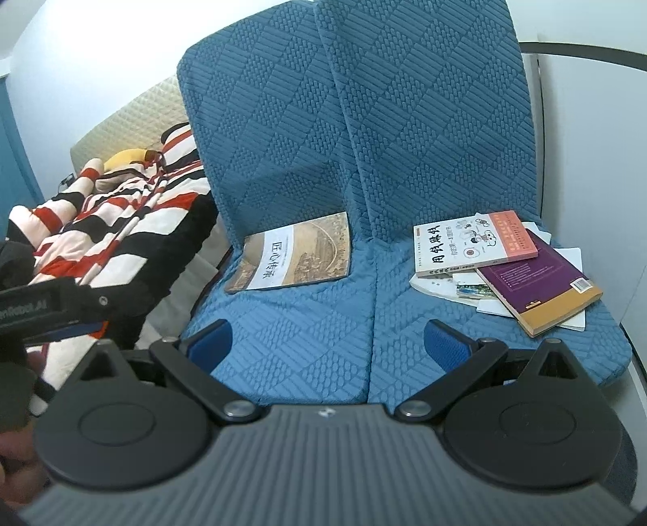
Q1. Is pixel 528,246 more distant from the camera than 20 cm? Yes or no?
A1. yes

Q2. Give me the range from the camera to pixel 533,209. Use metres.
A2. It's about 0.500 m away.

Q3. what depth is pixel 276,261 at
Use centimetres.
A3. 60.8 cm, roughly.

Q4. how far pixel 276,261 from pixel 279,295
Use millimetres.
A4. Best guess: 99 mm.

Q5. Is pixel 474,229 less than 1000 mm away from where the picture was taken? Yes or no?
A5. yes

